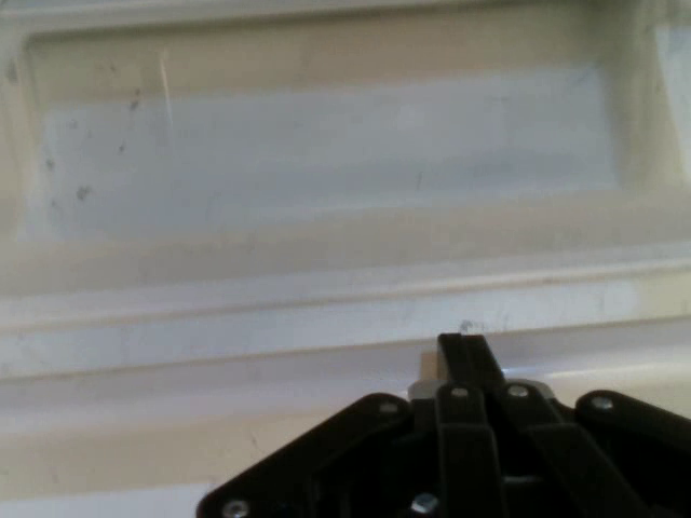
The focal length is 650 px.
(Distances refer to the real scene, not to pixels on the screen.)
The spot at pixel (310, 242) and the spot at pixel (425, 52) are 14 cm apart.
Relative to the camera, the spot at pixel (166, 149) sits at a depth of 37 cm.
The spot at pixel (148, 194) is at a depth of 36 cm.
